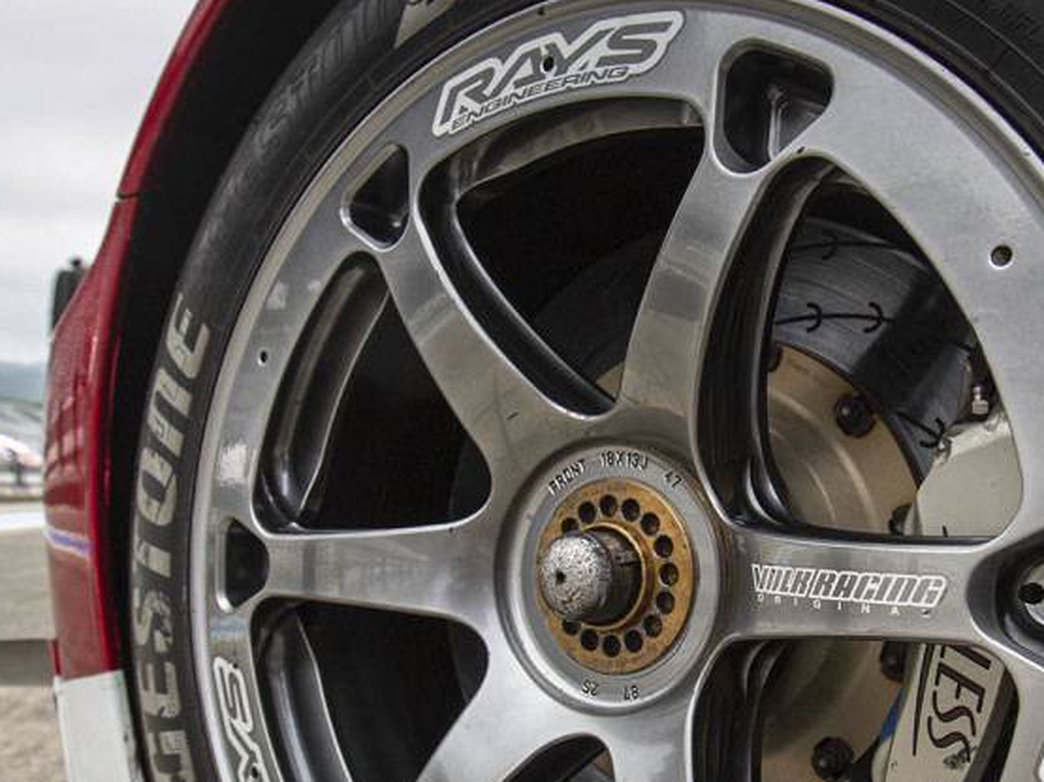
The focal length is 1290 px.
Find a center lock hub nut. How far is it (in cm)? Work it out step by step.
Location: (614, 576)
Edge pixels: (612, 482), (616, 672)
Size in the image = √((616 - 612)² + (672 - 482)²) = 190 px
Real size ≈ 7.8 cm
Distance = focal length × real size / size in the image = 1290 × 7.8 / 190 = 53.0 cm
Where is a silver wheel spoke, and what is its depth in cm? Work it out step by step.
Location: (700, 301)
Edge pixels: (655, 437), (747, 173)
Size in the image = √((747 - 655)² + (437 - 173)²) = 280 px
Real size ≈ 10.9 cm
Distance = focal length × real size / size in the image = 1290 × 10.9 / 280 = 50.2 cm
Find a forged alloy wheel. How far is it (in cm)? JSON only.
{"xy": [698, 596], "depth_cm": 51.5}
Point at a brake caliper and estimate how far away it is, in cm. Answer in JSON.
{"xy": [943, 688], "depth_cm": 51.6}
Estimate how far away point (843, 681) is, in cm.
59.8
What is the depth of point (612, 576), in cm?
51.5
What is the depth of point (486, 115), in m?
0.559
